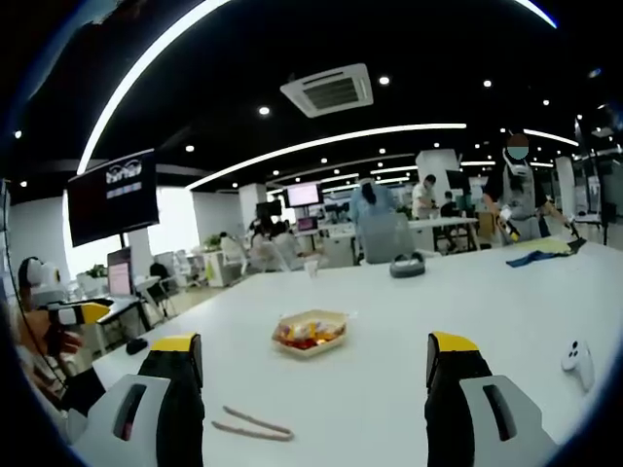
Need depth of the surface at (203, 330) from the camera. 60.0 centimeters
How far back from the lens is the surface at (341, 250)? 288.0 centimeters
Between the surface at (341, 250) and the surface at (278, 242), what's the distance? 100.2 centimeters
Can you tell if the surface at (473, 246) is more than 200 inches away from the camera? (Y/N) N
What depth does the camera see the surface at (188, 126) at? 233.2 centimeters
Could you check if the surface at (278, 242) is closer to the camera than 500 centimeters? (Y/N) Y
